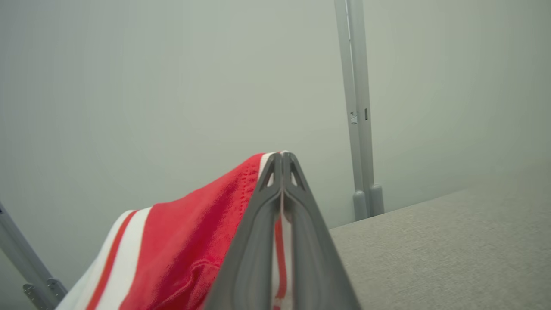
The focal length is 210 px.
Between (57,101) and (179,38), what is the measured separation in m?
0.333

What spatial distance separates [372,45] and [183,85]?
514 millimetres

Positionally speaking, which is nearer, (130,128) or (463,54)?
(130,128)

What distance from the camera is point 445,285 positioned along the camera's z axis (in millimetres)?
243

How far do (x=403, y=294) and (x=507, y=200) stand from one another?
0.293 meters

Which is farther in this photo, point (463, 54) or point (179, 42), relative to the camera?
point (463, 54)

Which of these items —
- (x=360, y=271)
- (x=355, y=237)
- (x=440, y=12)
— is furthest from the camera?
(x=440, y=12)

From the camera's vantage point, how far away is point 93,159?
1.722 feet

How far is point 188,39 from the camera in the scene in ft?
1.604

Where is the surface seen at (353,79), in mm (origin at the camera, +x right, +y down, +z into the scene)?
(216, -212, 573)

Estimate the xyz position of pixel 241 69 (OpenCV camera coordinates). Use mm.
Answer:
(-86, -218, 525)

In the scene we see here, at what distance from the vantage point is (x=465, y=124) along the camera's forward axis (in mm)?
661

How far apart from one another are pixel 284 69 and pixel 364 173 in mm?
409

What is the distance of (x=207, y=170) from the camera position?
1.922 ft

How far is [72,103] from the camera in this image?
481 millimetres

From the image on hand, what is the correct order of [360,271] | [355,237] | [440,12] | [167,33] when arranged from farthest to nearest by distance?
[440,12], [167,33], [355,237], [360,271]

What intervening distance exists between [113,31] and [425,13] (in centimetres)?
80.3

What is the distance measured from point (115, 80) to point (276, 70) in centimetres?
39.4

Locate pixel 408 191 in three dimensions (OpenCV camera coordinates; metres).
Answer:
(0.457, 0.127, 0.716)

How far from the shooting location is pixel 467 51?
1.932 ft

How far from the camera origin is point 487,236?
0.955ft

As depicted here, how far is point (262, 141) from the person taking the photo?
23.07 inches

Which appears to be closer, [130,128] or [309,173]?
[130,128]
